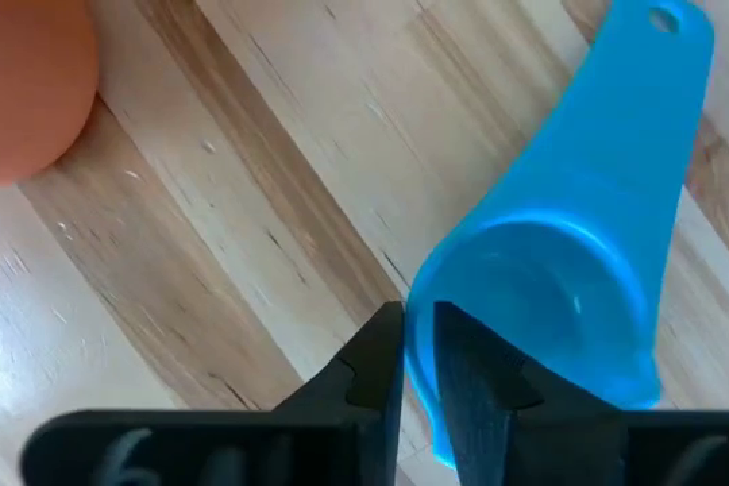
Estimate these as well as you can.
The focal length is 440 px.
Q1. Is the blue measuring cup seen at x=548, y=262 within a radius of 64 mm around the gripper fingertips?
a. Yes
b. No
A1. a

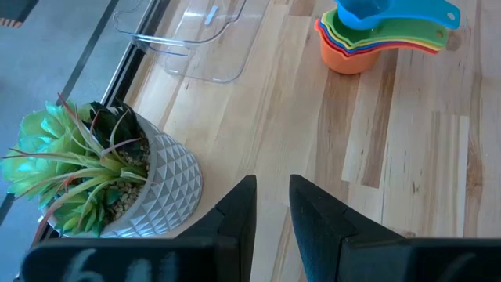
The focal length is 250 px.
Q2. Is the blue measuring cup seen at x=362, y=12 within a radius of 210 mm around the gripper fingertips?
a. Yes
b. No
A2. b

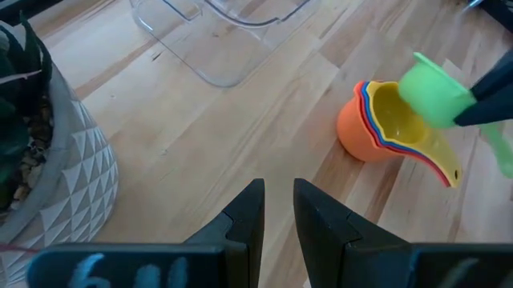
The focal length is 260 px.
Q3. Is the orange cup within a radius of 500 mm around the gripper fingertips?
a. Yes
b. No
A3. a

